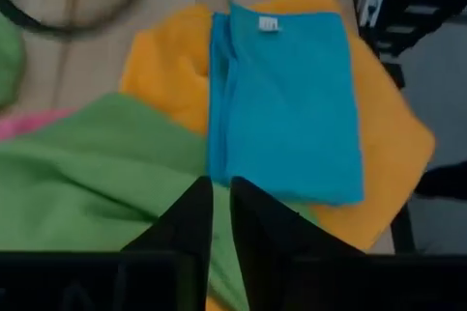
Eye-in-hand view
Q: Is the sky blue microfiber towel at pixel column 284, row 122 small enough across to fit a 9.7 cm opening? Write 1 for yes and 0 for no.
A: 0
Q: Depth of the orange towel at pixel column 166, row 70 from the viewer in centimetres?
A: Roughly 31.2 cm
